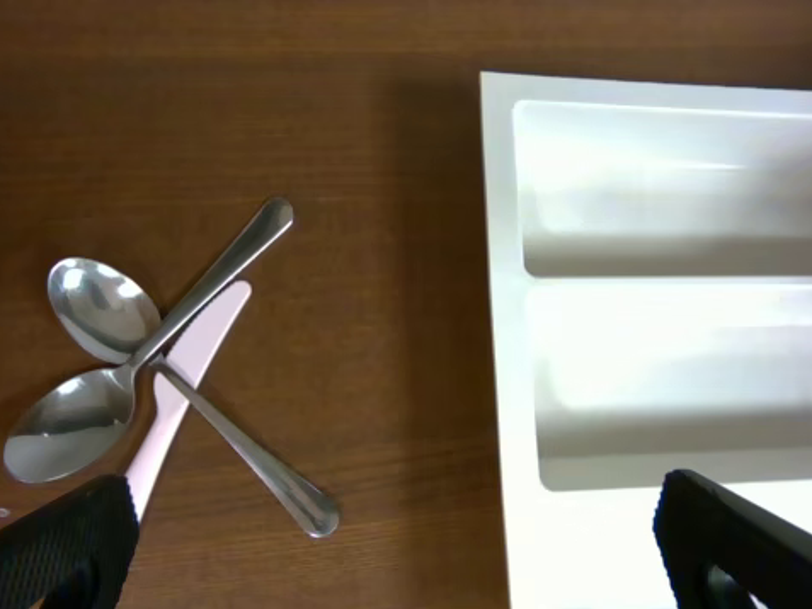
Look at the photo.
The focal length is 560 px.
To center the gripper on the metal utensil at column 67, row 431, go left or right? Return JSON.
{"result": "left"}
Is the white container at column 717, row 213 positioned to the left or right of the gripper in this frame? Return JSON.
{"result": "right"}
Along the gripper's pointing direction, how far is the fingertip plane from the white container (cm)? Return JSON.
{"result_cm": 26.8}
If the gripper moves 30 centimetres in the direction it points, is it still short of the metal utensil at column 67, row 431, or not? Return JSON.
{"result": false}
